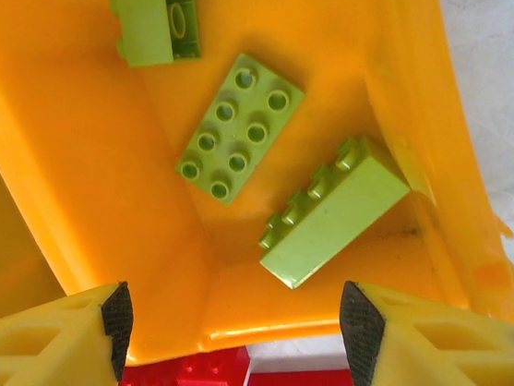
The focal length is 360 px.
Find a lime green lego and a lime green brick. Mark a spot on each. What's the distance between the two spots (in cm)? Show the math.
Lime green lego: at (349, 194), depth ≈ 13.1 cm
Lime green brick: at (255, 103), depth ≈ 15.2 cm
Offset in the image plane ≈ 4.9 cm
Depth offset = 15.2 - 13.1 = 2.1 cm
Distance = √(offset in the image plane² + depth offset²) = √(4.9² + 2.1²) = 5.3 cm
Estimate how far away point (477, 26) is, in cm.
13.1
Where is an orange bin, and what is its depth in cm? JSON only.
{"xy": [84, 132], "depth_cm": 12.7}
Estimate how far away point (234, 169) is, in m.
0.16
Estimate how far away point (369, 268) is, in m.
0.15
